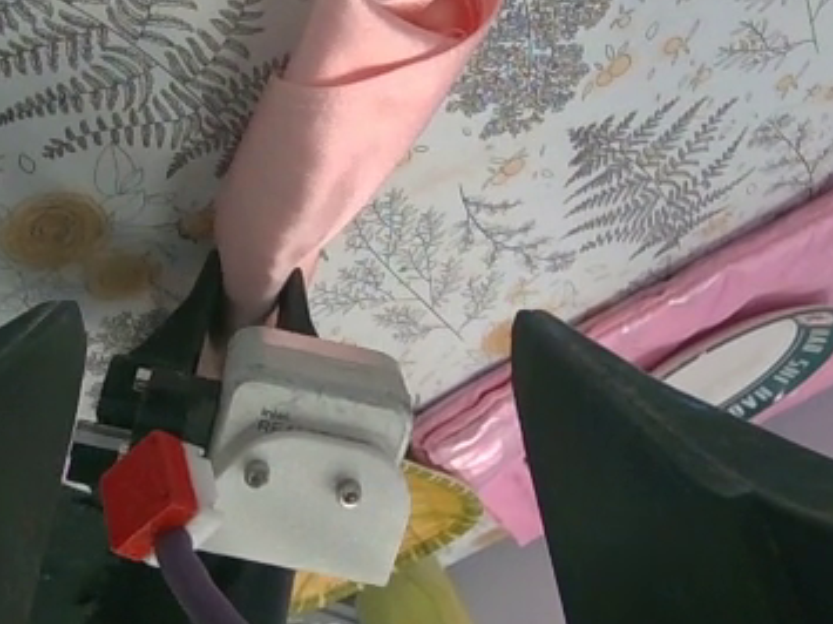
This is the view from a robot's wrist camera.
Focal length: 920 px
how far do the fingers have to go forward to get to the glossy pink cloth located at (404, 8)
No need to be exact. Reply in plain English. 0.13 m from the fingertips.
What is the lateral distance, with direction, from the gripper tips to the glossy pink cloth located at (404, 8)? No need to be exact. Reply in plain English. I'd say 0.03 m to the right.
